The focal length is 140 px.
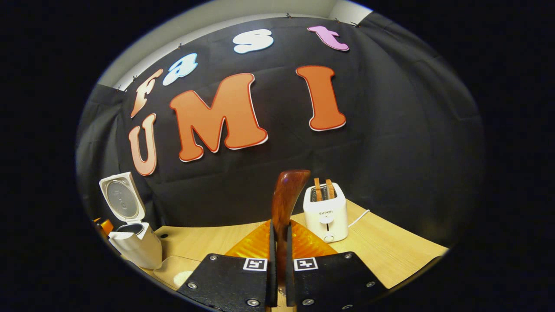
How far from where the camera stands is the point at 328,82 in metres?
0.449

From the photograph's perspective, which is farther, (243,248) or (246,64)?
(246,64)

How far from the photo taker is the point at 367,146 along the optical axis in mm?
526

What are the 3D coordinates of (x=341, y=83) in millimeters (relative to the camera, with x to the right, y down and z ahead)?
(264, -362, 459)

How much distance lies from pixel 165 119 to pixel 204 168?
11.80 inches

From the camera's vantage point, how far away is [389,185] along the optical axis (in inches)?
18.52

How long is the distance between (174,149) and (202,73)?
37.3 cm

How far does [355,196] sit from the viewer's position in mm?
589

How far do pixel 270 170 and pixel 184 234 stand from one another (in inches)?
23.72

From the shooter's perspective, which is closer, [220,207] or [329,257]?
[329,257]

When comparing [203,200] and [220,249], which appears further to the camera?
[203,200]

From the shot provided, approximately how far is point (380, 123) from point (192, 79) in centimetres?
82.1

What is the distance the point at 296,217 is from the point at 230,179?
1.140ft

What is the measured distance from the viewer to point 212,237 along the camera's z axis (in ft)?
1.602

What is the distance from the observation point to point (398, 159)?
0.432m

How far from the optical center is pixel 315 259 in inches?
2.43

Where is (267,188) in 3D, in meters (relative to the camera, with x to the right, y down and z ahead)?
(-0.045, 0.125, 0.518)

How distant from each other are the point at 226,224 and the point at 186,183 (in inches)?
10.81

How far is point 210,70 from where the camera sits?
15.63 inches

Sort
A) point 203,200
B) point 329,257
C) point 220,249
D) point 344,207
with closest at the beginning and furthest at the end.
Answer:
point 329,257 → point 344,207 → point 220,249 → point 203,200

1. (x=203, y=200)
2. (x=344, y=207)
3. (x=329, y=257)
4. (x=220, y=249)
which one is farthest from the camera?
(x=203, y=200)

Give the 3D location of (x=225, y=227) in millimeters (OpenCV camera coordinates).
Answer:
(-262, 378, 570)

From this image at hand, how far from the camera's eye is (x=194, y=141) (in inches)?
17.22
